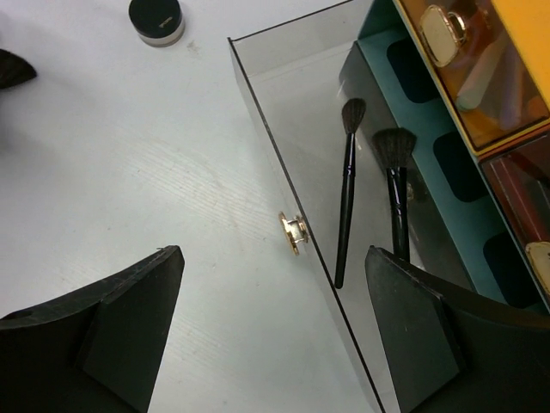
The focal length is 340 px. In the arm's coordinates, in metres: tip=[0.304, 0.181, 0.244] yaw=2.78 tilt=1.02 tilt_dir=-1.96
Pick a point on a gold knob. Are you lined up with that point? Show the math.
Gold knob: at (295, 228)
Spot straight below the gripper: (265, 258)
Error right in the picture: about 0.023 m
Error up in the picture: about 0.023 m
Picture right, in the arm's axes = (cos(yaw), sin(yaw)) = (cos(2.78), sin(2.78)) = (-0.935, 0.354)
Picture up, in the arm's axes = (-sin(yaw), cos(yaw)) = (-0.354, -0.935)
Move = error right * picture right + error up * picture up = 0.023 * (-0.935, 0.354) + 0.023 * (-0.354, -0.935) = (-0.030, -0.013) m
Target = tip + move = (0.304, 0.181) + (-0.030, -0.013) = (0.274, 0.168) m
Distance to move = sqrt((-0.030)^2 + (-0.013)^2) = 0.033 m
Lined up (within 0.02 m)? 0.033 >= 0.02, so no
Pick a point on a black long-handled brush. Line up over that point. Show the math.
Black long-handled brush: at (354, 109)
Spot straight below the gripper: (265, 258)
Error right in the picture: about 0.083 m
Error up in the picture: about 0.135 m
Picture right, in the arm's axes = (cos(yaw), sin(yaw)) = (cos(2.78), sin(2.78)) = (-0.935, 0.354)
Picture up, in the arm's axes = (-sin(yaw), cos(yaw)) = (-0.354, -0.935)
Move = error right * picture right + error up * picture up = 0.083 * (-0.935, 0.354) + 0.135 * (-0.354, -0.935) = (-0.125, -0.097) m
Target = tip + move = (0.304, 0.181) + (-0.125, -0.097) = (0.179, 0.084) m
Distance to move = sqrt((-0.125)^2 + (-0.097)^2) = 0.158 m
Lined up already (within 0.02 m)? 0.158 >= 0.02, so no
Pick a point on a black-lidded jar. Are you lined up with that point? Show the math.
Black-lidded jar: at (157, 19)
Spot straight below the gripper: (265, 258)
Error right in the picture: about -0.128 m
Error up in the picture: about 0.283 m
Picture right, in the arm's axes = (cos(yaw), sin(yaw)) = (cos(2.78), sin(2.78)) = (-0.935, 0.354)
Picture up, in the arm's axes = (-sin(yaw), cos(yaw)) = (-0.354, -0.935)
Move = error right * picture right + error up * picture up = -0.128 * (-0.935, 0.354) + 0.283 * (-0.354, -0.935) = (0.019, -0.310) m
Target = tip + move = (0.304, 0.181) + (0.019, -0.310) = (0.323, -0.129) m
Distance to move = sqrt(0.019^2 + (-0.310)^2) = 0.311 m
Lined up (within 0.02 m)? 0.311 >= 0.02, so no
